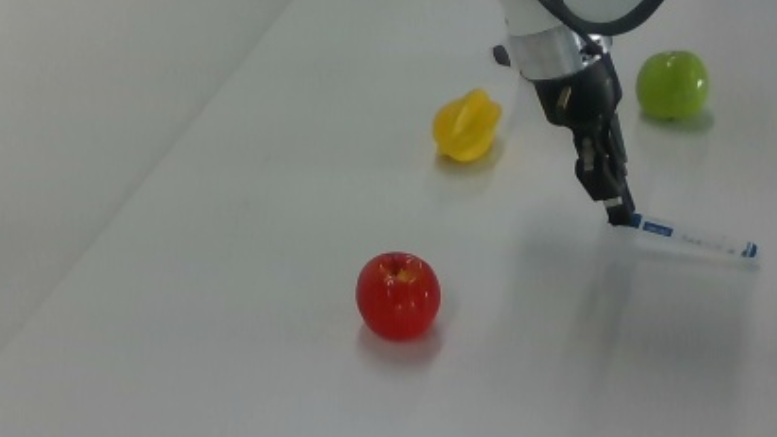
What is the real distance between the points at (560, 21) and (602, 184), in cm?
16.3
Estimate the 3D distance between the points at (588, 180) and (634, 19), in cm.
20.2
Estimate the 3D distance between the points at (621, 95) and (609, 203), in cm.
11.1
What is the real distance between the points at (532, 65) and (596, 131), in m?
0.09
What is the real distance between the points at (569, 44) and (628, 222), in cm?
20.7
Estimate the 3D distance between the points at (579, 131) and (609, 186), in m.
0.06
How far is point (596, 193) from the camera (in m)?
1.11
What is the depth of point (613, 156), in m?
1.11
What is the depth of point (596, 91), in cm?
107.1
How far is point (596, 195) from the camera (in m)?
1.11
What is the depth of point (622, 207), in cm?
113.8
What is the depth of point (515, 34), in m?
1.07
